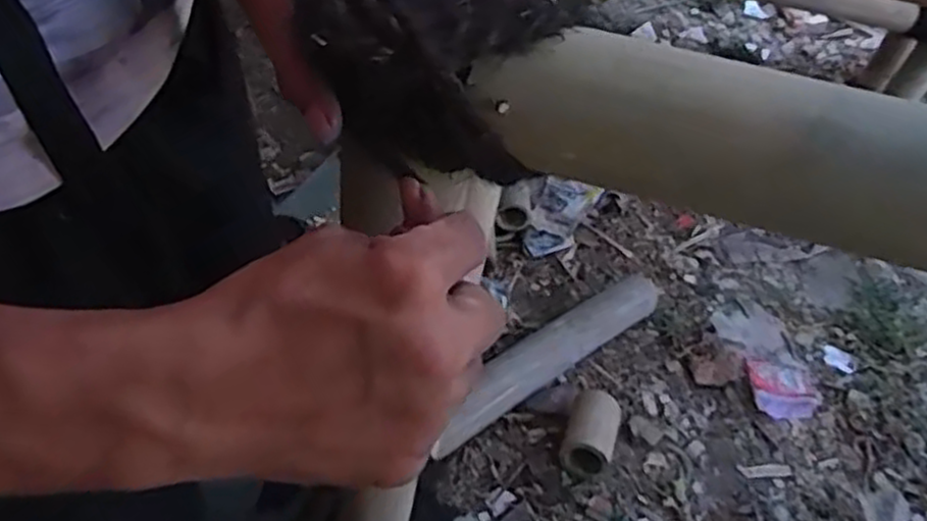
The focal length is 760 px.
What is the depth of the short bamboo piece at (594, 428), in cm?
108.5
